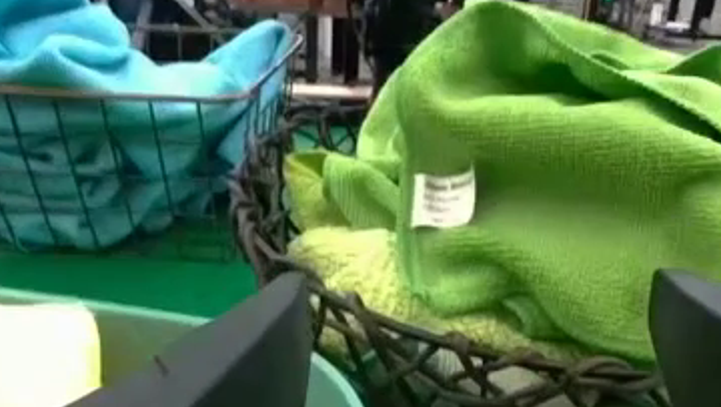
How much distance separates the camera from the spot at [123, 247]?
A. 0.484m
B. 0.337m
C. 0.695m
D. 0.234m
A.
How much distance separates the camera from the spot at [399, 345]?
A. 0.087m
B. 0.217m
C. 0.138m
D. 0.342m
B.
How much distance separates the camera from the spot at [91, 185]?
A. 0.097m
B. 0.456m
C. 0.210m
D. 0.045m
B.
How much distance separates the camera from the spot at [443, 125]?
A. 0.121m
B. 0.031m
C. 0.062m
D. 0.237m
D.
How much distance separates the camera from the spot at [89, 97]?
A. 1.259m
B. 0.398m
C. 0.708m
B.
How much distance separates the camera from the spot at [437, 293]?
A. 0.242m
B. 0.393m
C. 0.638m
A.
